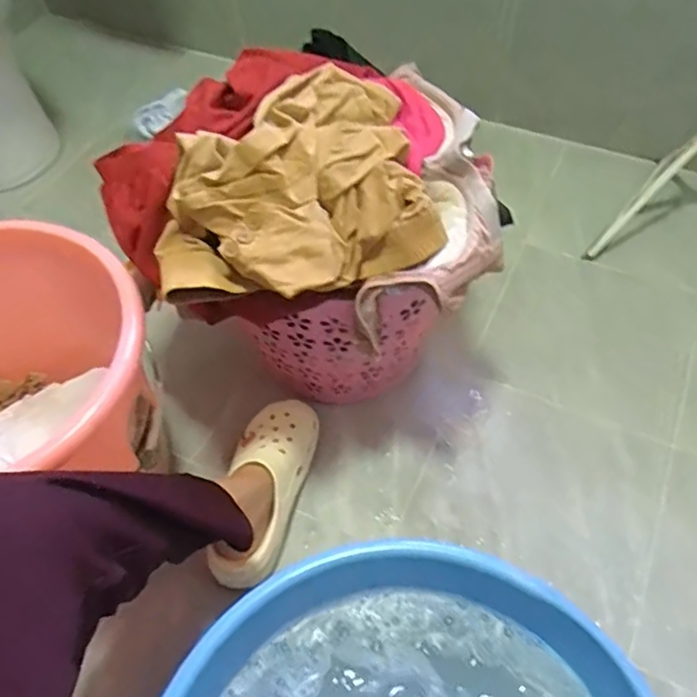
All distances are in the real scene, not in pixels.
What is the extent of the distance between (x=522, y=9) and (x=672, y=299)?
0.580m

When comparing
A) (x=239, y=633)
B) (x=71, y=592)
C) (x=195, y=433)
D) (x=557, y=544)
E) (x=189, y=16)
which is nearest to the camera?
(x=71, y=592)

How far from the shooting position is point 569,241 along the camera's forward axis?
1.092 metres

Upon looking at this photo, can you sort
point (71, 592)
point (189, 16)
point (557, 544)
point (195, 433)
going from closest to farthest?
point (71, 592)
point (557, 544)
point (195, 433)
point (189, 16)

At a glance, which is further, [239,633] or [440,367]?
[440,367]

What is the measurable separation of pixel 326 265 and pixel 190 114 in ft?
0.823

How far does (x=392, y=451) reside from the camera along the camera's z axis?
88.2cm

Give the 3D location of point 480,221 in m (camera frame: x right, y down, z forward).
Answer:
(0.139, -0.134, 0.669)

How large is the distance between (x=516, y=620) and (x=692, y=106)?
38.03 inches

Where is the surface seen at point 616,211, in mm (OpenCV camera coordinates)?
(468, -239, 1102)

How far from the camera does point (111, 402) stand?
58.7 cm

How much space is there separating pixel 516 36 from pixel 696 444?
0.785 meters

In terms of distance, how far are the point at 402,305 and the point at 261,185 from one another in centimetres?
21.2

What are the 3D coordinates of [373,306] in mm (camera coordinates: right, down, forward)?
(26, -45, 677)

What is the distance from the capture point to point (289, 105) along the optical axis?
0.631m

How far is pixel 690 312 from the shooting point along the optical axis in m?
0.976

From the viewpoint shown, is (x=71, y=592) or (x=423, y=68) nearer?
(x=71, y=592)

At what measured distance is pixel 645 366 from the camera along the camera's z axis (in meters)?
0.931

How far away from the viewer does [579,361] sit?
0.949 m

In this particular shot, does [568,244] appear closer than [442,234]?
No

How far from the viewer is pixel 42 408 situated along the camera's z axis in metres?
0.814

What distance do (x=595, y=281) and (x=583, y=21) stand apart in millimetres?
492

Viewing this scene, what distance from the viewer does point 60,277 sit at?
0.790 metres
